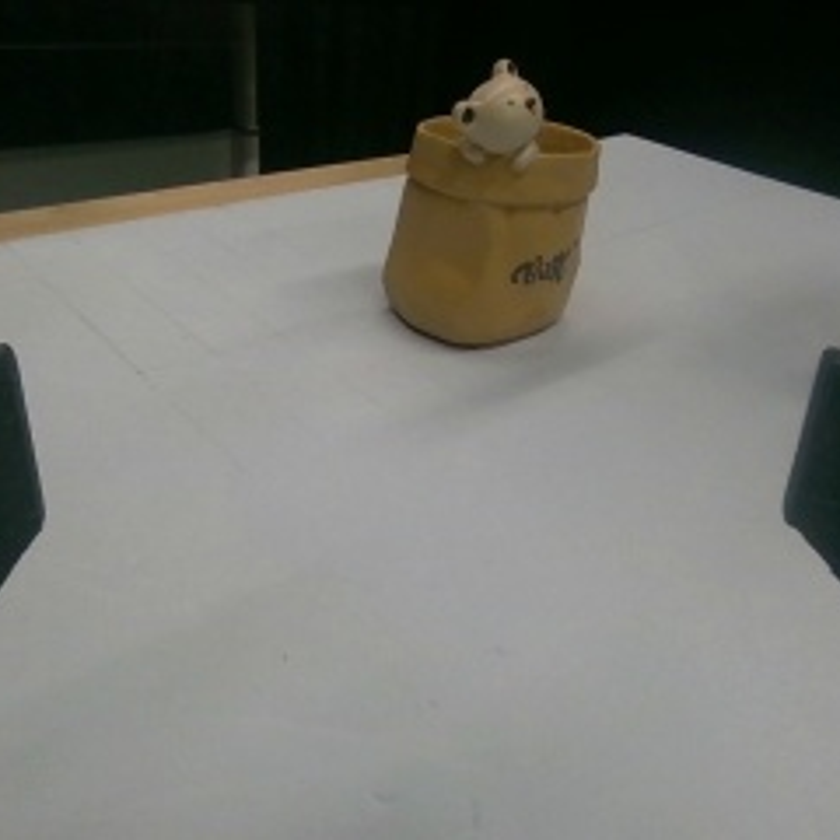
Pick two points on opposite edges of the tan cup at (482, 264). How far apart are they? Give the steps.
Real size ≈ 7.2 cm
Opposite edges: (466, 343), (504, 158)
Size in the image = √((504 - 466)² + (343 - 158)²) = 189 px
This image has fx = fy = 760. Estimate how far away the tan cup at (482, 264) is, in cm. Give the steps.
Distance = focal length · real size / size in the image = 760 · 7.2 / 189 = 29.0 cm
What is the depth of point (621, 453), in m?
0.26
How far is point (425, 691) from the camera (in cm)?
17.3
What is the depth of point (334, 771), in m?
0.15
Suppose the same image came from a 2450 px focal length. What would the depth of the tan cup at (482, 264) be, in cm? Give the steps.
Distance = focal length · real size / size in the image = 2450 · 7.2 / 189 = 93.3 cm
